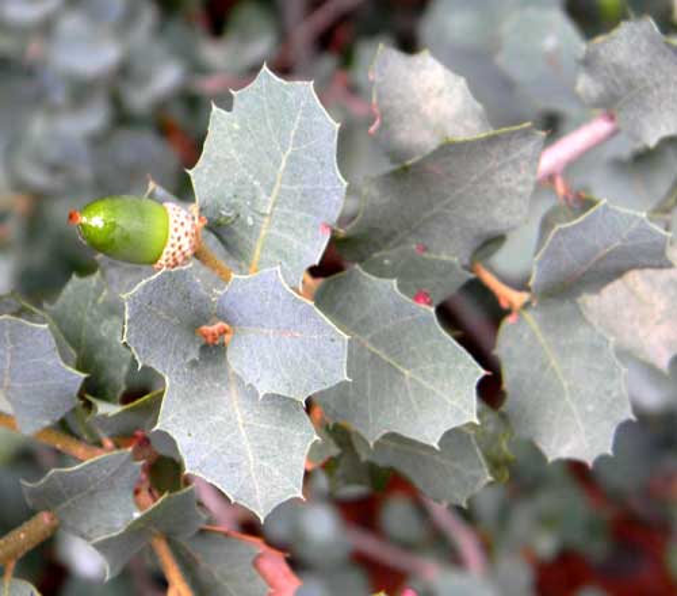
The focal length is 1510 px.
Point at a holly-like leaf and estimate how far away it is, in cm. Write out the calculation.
Pixel: (271, 178)
Edge pixels: (266, 69), (293, 286)
Span in pixels = √((293 - 266)² + (286 - 69)²) = 219 px
Actual span ≈ 2.8 cm
Distance from the camera = focal length · actual span / span in pixels = 1510 · 2.8 / 219 = 19.3 cm
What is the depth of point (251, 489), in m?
0.186
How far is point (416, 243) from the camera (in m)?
0.218
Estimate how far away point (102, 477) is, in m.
0.201
